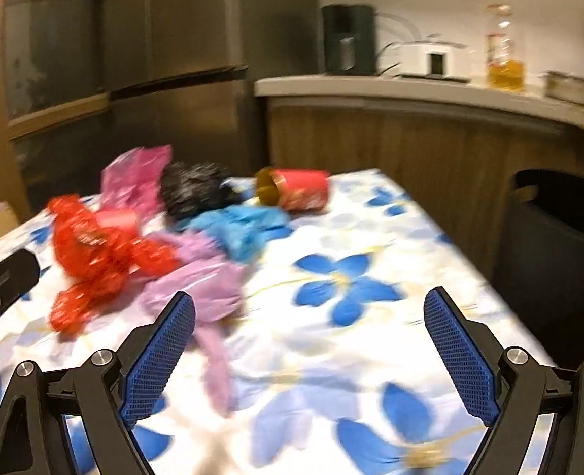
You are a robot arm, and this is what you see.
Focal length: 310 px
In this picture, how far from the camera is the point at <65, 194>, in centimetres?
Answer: Roughly 107.7 cm
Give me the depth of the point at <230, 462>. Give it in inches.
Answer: Roughly 5.4 in
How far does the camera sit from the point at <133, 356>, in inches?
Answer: Roughly 3.0 in
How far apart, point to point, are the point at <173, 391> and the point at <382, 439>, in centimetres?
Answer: Roughly 13.3 cm
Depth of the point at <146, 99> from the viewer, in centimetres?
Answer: Roughly 96.5 cm
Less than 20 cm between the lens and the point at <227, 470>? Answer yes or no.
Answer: Yes
